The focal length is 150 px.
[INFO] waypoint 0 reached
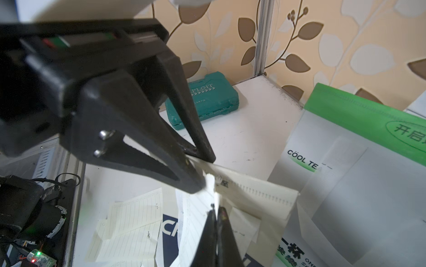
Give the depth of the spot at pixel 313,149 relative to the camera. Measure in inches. around 7.6 inches
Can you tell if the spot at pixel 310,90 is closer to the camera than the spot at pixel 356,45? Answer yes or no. no
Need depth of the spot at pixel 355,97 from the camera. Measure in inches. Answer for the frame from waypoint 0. around 6.3 inches
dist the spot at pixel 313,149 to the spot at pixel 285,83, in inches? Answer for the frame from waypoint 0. around 16.8 inches
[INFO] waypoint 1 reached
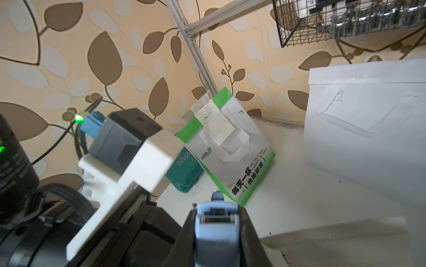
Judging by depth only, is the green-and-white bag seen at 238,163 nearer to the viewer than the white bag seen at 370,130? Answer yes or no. no
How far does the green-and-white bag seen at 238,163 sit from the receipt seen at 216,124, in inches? around 4.8 inches
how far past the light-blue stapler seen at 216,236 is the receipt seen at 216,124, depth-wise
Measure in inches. around 14.0 inches
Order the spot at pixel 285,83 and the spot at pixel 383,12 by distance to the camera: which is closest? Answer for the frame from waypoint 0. the spot at pixel 383,12
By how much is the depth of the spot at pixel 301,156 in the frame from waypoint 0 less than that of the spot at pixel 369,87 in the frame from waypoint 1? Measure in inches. 3.7 inches
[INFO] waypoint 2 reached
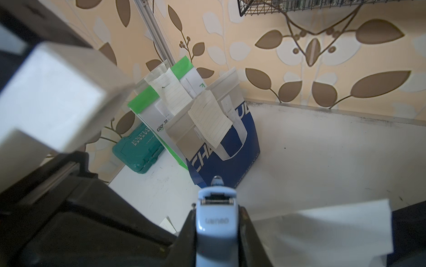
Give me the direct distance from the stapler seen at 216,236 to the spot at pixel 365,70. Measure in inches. around 22.3 inches
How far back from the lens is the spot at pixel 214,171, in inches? around 13.8 inches
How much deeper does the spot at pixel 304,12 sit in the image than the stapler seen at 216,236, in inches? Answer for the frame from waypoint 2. around 12.1 inches
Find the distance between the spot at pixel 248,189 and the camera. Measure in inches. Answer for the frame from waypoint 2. around 16.6 inches
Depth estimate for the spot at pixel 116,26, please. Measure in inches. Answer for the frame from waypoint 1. around 20.1 inches
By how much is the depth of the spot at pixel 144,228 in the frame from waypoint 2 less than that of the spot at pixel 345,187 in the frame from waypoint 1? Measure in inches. 10.4 inches
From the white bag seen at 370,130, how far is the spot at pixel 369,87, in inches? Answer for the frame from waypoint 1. around 3.2 inches
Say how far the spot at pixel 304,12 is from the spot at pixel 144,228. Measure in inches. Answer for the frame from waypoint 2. around 20.3 inches
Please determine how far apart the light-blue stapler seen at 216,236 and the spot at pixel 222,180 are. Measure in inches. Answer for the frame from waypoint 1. around 14.0 inches
